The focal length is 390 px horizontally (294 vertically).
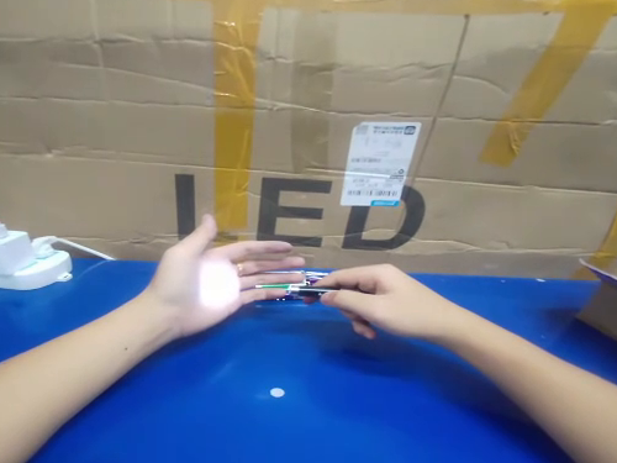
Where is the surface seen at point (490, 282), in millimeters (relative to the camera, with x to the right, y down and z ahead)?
(263, 105, 610)

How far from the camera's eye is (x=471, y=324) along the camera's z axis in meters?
0.30

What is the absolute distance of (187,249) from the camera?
0.999 ft

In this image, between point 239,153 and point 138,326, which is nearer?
point 138,326

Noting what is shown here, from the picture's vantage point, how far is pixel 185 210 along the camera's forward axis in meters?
0.52

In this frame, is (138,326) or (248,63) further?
(248,63)

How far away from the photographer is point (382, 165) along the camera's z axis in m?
0.52

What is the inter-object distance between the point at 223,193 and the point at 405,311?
0.32 m

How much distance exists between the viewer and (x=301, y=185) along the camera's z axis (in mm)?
520

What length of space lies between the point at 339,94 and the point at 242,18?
0.14 m

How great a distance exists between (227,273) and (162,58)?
0.31 m

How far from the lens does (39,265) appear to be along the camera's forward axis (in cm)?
42.8

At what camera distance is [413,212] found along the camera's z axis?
55.8 cm

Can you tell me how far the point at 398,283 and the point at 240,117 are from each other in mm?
313

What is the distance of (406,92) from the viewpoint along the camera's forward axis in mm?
477

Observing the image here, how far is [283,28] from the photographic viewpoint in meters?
0.44

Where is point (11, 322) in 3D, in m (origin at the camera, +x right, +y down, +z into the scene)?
(-0.365, 0.145, 0.416)

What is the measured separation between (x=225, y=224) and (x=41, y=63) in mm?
301

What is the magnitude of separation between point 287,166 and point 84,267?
323mm

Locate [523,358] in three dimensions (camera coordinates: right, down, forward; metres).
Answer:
(0.147, 0.118, 0.279)
